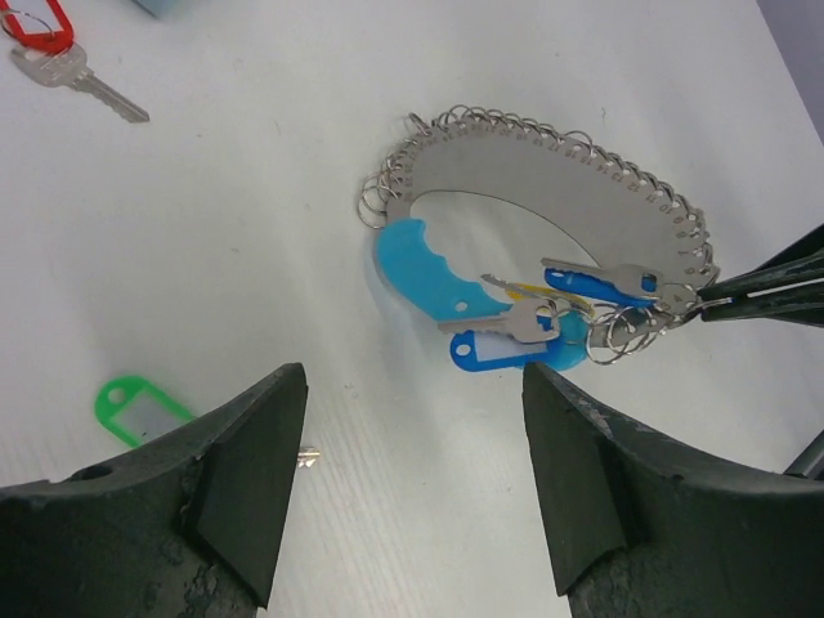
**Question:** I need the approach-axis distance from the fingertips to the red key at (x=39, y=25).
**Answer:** about 0.147 metres

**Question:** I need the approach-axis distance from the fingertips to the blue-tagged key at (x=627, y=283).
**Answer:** about 0.061 metres

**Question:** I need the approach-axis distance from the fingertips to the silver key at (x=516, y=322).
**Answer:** about 0.050 metres

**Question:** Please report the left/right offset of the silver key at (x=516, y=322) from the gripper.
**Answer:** 0.044 metres to the right

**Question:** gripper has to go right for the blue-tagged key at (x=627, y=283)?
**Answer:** yep

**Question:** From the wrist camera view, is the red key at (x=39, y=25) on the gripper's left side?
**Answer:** yep

